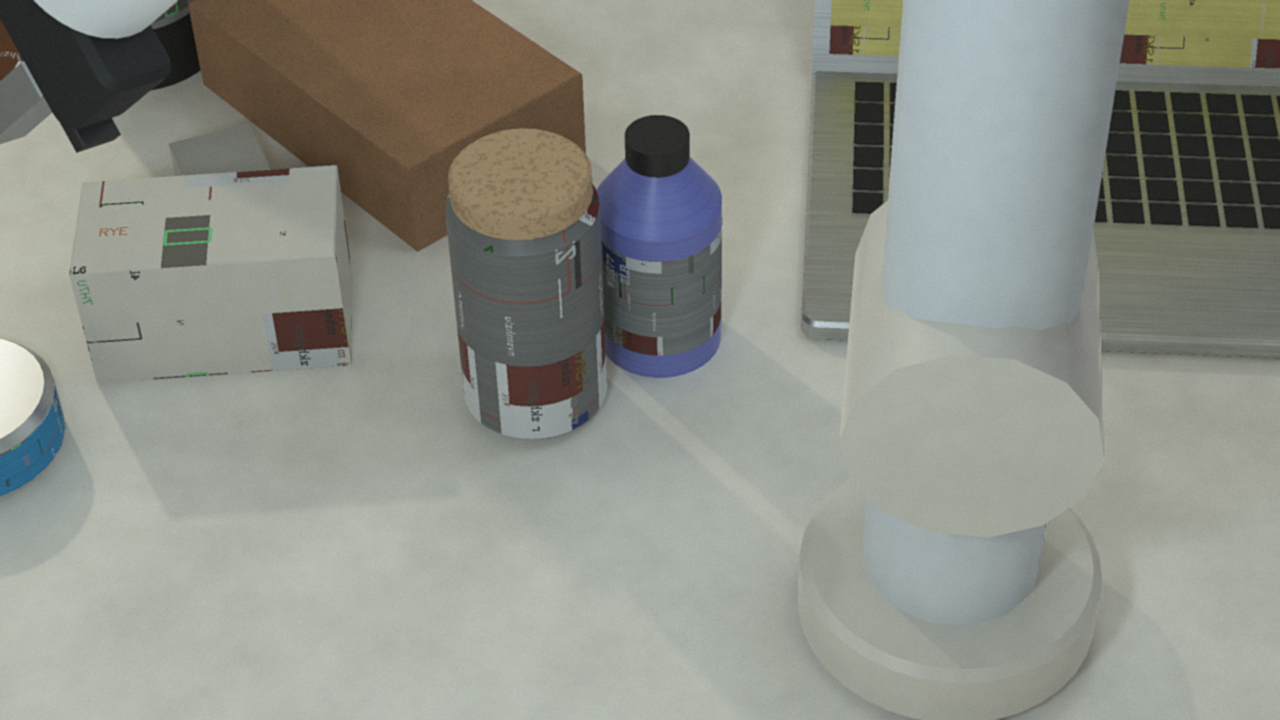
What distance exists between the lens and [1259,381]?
110.5cm

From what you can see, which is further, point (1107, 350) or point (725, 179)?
point (725, 179)

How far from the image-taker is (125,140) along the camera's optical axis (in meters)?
1.256

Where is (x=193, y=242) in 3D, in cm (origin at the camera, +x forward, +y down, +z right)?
(108.2, -5.5, -21.1)

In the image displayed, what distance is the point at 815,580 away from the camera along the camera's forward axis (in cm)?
97.4

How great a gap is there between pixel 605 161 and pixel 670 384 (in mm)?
175

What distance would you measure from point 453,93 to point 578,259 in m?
0.210

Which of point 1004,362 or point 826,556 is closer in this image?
point 1004,362

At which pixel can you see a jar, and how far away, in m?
(527, 282), 1.010 m

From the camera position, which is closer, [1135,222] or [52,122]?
[1135,222]

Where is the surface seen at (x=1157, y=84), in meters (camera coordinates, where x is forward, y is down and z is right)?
(1.255, -0.151, 0.283)

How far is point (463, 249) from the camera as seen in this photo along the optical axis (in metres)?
1.011

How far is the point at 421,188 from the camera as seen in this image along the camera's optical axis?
1160 millimetres

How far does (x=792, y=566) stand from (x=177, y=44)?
49.1cm

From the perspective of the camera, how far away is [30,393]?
3.492ft

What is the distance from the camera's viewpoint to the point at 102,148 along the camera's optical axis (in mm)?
1252

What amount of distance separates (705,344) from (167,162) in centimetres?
33.1

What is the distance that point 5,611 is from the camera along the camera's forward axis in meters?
1.015
